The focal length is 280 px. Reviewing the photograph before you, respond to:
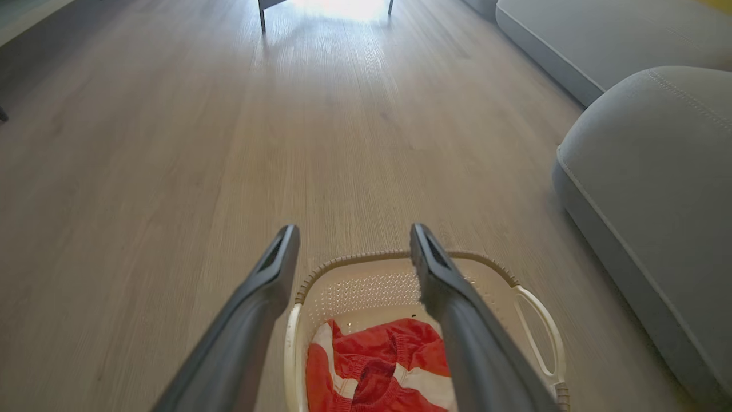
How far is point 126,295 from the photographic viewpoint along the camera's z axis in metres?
0.452

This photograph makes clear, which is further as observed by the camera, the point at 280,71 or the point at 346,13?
the point at 346,13

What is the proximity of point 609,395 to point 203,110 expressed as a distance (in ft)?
3.541

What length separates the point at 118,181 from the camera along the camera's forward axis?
0.598 metres

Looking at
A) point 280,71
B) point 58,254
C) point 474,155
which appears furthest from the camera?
point 280,71

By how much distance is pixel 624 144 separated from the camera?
47.0 cm

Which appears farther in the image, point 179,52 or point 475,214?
point 179,52

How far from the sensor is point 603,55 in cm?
88.0

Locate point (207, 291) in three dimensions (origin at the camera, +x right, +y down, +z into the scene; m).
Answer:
(-0.266, 0.160, 0.470)

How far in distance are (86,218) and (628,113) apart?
3.370 ft

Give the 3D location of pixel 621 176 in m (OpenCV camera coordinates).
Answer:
(0.453, -0.037, 0.475)

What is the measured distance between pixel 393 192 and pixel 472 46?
3.322ft

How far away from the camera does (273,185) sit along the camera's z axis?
0.633 m

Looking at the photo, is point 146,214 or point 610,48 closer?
point 146,214

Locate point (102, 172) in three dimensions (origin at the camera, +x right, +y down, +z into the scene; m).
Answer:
(-0.587, -0.056, 0.607)

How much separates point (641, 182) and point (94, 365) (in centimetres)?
89.7

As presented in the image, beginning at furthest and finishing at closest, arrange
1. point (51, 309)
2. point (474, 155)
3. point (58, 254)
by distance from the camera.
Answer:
point (474, 155) → point (58, 254) → point (51, 309)

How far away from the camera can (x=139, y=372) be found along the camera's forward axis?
0.386 meters

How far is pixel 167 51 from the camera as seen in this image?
97.0 cm

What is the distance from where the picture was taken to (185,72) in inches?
35.28

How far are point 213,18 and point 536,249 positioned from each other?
4.848 feet

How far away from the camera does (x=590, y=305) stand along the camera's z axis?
0.519 metres

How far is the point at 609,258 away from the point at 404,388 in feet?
1.515
